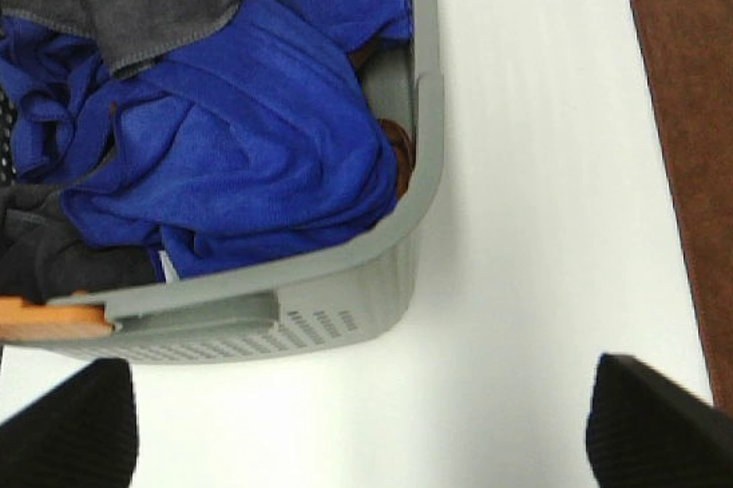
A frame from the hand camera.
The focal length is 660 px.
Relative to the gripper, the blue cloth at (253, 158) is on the left.
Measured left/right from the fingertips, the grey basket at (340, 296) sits 0.7 cm to the left.
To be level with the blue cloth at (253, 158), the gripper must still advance 26.1 cm.
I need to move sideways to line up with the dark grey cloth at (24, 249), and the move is 17.9 cm to the left.
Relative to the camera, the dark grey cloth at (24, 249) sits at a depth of 35.9 cm.
